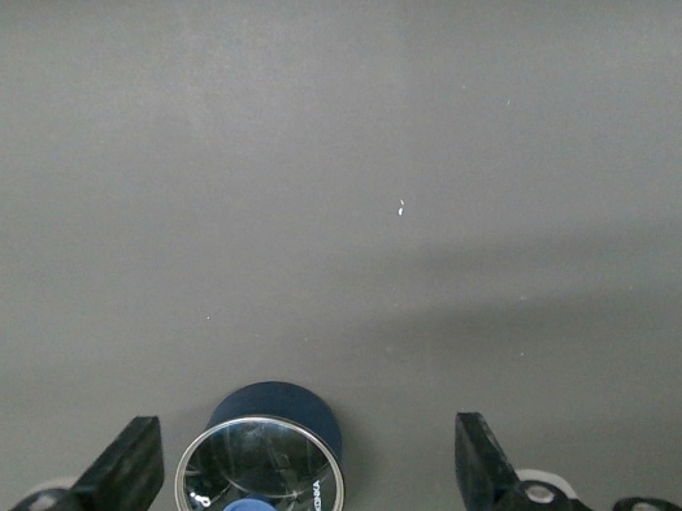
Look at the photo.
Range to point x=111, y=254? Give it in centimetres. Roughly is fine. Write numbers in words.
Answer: fifty-four centimetres
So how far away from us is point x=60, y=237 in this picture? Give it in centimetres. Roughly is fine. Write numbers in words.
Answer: fifty-four centimetres
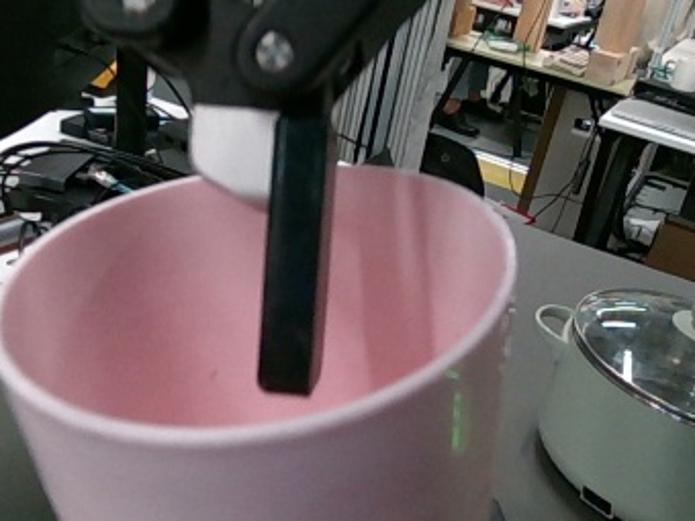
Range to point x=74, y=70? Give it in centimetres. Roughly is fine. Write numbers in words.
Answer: one hundred four centimetres
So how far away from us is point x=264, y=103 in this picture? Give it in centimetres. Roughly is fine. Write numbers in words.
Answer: twelve centimetres
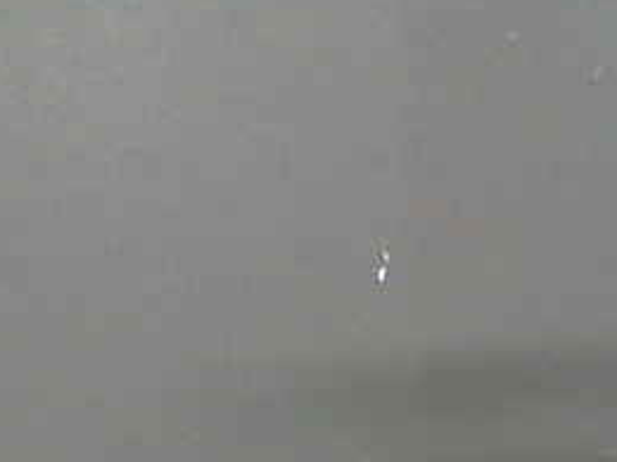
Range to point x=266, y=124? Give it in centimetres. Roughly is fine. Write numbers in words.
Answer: forty-seven centimetres
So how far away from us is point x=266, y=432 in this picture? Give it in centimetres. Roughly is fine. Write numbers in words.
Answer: forty-nine centimetres
